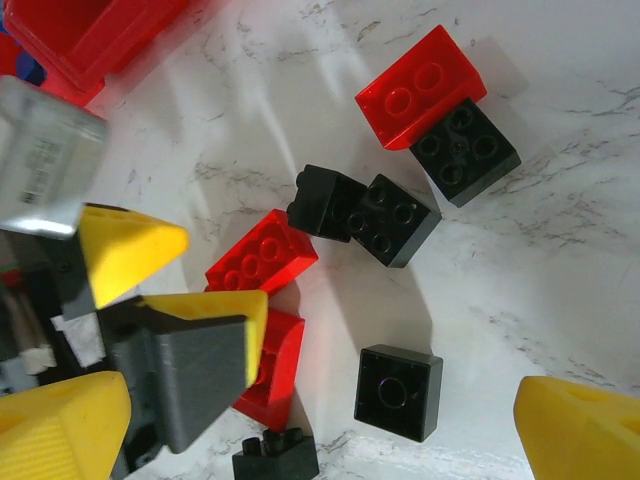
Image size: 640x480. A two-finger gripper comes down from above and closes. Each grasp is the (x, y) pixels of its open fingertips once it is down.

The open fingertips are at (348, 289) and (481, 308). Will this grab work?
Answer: No

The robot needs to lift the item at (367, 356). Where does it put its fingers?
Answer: [[354, 368], [468, 401]]

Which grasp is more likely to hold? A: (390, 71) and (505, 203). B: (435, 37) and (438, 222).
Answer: A

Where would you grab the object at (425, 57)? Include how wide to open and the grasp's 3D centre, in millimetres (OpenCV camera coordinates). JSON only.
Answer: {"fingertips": [[379, 160], [505, 84]], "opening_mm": 64, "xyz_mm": [55, -55, 182]}

